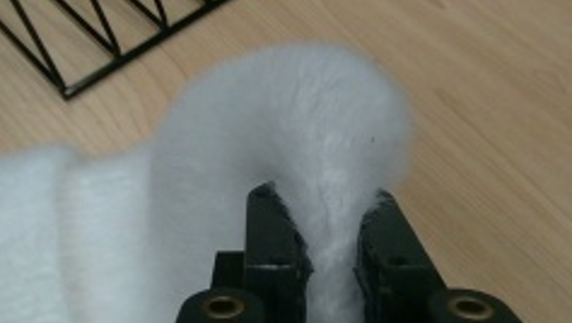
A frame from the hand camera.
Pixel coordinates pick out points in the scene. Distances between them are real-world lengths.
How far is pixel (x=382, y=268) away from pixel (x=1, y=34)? 26.3 cm.
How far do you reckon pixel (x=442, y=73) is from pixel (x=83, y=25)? 19.3 cm.
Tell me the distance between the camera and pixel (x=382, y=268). 7.7 cm.
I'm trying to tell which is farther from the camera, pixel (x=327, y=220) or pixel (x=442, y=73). Pixel (x=442, y=73).
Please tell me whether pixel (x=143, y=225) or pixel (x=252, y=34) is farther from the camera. Pixel (x=252, y=34).
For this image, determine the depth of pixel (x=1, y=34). 26.9 cm.
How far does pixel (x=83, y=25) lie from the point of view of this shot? 27.5 cm.
